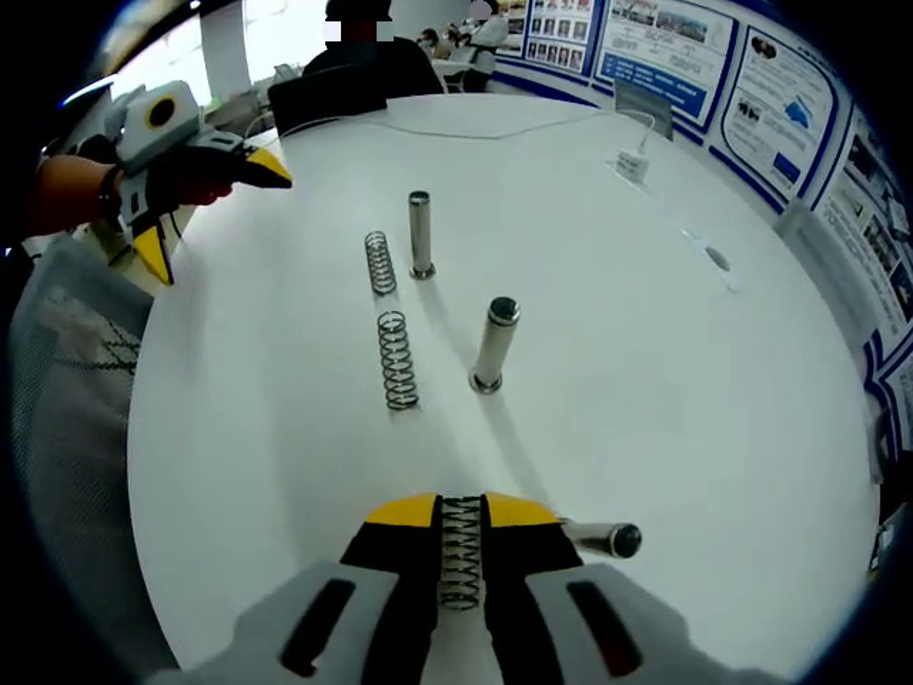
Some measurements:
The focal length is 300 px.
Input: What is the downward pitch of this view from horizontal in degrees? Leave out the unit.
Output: 57
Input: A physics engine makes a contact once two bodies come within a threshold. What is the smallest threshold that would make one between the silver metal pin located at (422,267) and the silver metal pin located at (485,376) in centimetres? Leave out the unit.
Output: 7.4
